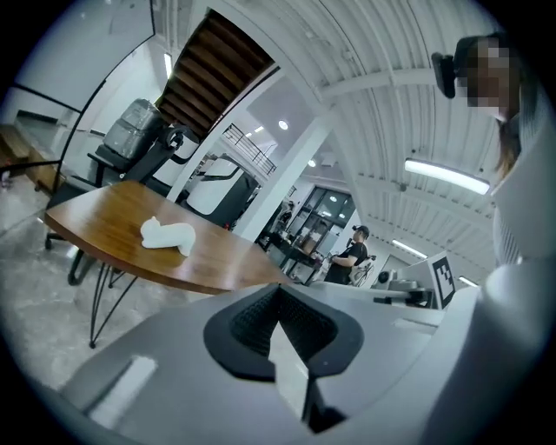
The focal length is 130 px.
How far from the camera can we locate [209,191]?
1.52 meters

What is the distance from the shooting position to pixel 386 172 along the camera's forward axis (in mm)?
2019

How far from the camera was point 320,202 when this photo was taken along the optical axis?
7.84 meters

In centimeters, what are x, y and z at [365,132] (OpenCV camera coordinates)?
(140.6, -142.3, 164.4)

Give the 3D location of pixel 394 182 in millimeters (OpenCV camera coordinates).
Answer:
(2370, -784, 2082)

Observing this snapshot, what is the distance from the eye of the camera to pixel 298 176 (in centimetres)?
162.7

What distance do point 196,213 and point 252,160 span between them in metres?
6.29

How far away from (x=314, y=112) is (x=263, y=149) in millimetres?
6566

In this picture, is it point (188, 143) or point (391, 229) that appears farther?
point (391, 229)

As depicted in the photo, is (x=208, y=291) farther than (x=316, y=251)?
No

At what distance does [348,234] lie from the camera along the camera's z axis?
229.32 inches

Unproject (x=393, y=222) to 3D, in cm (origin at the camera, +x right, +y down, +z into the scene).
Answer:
(345.6, 4.4, 315.9)

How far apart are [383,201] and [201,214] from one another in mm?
3888

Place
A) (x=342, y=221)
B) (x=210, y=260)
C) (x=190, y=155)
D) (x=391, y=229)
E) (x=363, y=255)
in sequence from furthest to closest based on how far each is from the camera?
(x=342, y=221) > (x=391, y=229) > (x=190, y=155) > (x=363, y=255) > (x=210, y=260)

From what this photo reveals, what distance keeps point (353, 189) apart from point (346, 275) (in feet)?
7.45

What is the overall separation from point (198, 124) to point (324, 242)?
276.32 inches

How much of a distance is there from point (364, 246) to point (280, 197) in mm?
1200

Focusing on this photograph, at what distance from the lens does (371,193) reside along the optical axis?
287.9 centimetres

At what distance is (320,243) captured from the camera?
6.88 metres

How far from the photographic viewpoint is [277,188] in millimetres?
1514

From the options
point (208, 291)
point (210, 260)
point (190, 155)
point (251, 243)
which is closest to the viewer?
point (208, 291)

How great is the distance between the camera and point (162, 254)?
281 mm

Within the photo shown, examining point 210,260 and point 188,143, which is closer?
point 210,260
